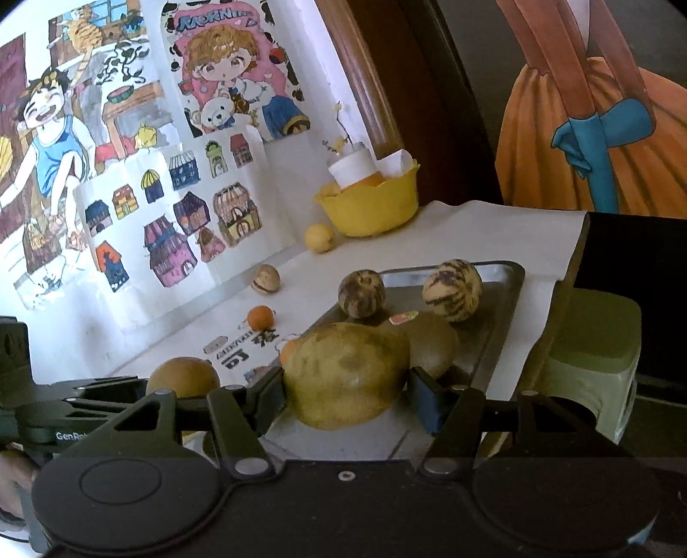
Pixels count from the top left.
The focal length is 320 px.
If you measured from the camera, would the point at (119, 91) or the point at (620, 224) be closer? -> the point at (119, 91)
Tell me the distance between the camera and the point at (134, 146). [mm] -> 416mm
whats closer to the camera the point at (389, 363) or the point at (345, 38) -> the point at (389, 363)
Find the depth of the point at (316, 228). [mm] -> 588mm
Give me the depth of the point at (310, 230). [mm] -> 594mm
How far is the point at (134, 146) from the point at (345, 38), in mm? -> 459mm
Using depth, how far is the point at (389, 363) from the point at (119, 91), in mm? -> 592mm
